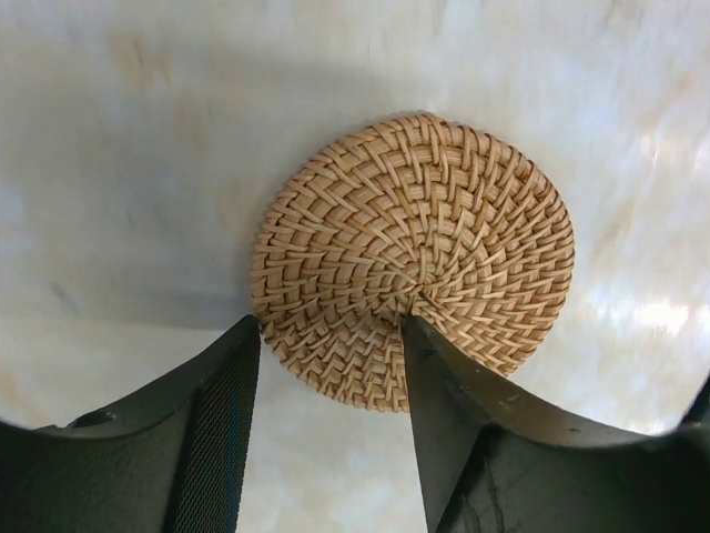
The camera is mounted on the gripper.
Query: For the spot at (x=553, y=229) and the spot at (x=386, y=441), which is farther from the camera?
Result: The spot at (x=386, y=441)
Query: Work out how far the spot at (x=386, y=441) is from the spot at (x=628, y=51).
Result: 14.7 centimetres
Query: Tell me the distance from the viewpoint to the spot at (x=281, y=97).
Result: 12.3 centimetres
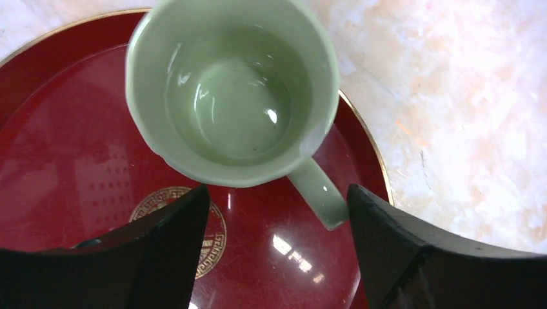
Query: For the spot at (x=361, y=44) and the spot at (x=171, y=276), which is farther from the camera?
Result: The spot at (x=361, y=44)
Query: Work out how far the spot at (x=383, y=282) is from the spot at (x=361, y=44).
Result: 17.2 centimetres
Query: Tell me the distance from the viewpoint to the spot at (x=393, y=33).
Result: 21.1 centimetres
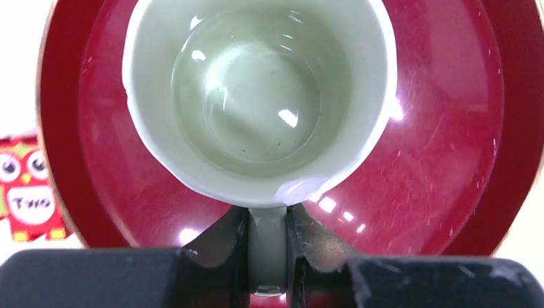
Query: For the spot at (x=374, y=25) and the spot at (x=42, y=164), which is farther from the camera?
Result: The spot at (x=42, y=164)
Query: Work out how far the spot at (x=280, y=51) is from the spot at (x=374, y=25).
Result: 4.5 centimetres
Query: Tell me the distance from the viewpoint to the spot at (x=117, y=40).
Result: 19.1 centimetres
